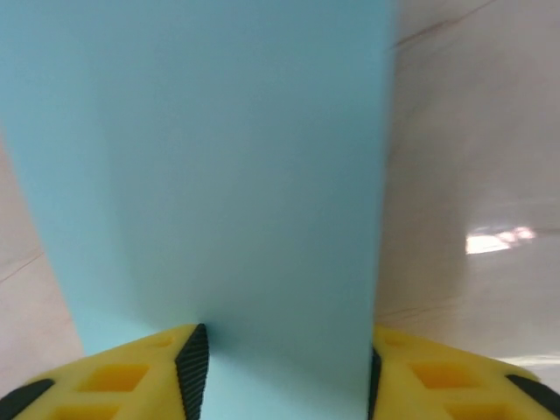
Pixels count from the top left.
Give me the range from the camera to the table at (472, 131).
It's about 2.6 in away.
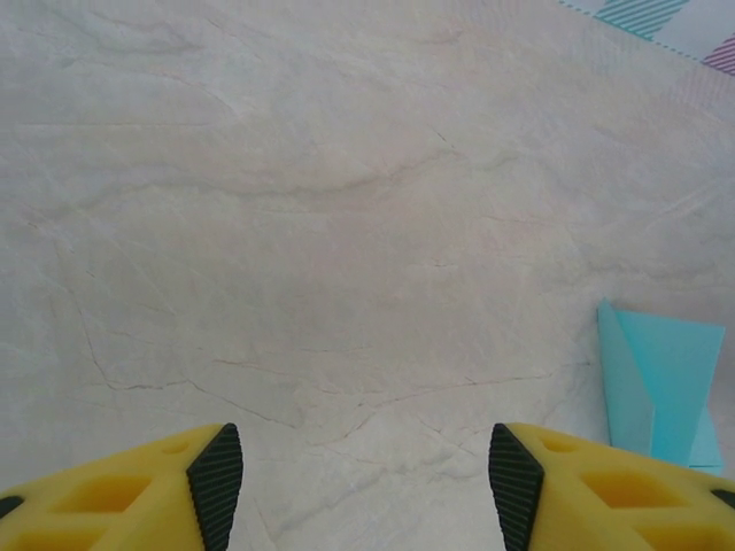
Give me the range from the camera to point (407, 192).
It's about 12.7 in away.
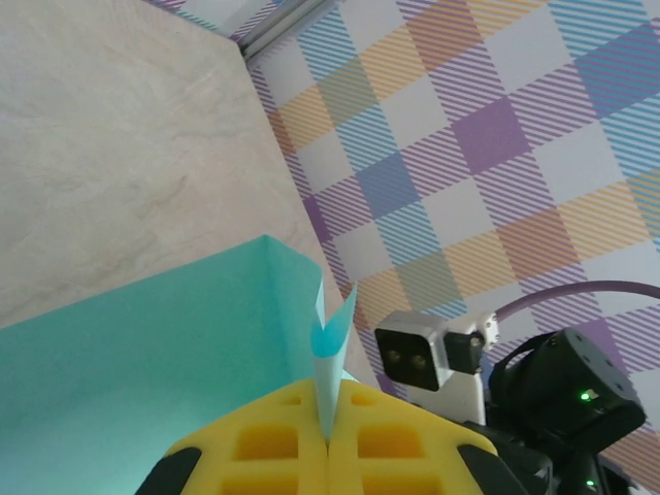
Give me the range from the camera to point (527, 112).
It's about 23.1 in away.
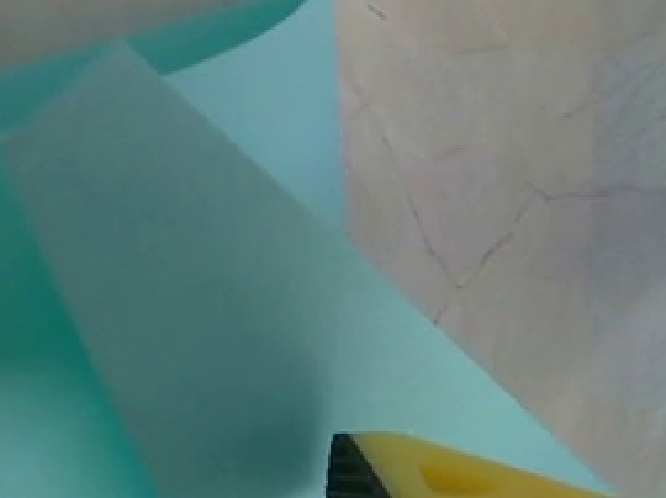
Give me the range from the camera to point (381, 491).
It's about 3.2 in away.
